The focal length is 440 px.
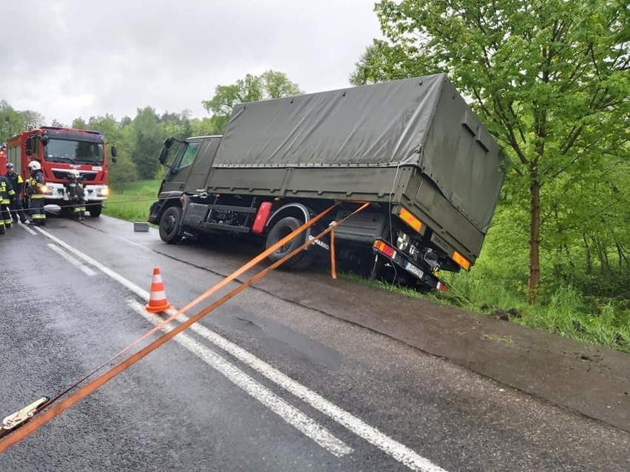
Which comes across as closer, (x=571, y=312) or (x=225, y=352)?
(x=225, y=352)

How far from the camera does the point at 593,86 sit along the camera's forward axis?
22.0ft

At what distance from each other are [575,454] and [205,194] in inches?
321

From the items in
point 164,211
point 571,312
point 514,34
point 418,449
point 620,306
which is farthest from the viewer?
point 164,211

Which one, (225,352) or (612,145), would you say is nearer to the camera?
(225,352)

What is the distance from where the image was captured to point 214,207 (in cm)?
916

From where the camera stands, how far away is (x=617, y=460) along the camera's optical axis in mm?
2504

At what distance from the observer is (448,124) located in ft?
20.8

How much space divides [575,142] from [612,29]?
172 centimetres

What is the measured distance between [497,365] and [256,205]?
5.60 meters

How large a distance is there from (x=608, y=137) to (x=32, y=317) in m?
8.29

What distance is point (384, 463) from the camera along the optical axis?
2.43m

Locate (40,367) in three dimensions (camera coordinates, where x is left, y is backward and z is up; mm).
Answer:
(2207, -3564, -1058)

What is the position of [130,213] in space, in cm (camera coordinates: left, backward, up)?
(718, -1727, 86)

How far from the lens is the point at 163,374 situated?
11.3 feet

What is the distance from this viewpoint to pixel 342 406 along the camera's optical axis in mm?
3020

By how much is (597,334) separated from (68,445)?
493 centimetres

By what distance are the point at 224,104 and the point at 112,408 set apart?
5610cm

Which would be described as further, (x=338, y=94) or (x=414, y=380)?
(x=338, y=94)

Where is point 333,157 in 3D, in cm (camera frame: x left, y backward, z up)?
(-28, -695, 123)

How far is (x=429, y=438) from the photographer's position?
106 inches

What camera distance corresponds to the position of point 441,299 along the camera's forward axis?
20.9 ft

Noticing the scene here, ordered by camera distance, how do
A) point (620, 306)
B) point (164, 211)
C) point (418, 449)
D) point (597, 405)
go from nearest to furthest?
point (418, 449), point (597, 405), point (620, 306), point (164, 211)
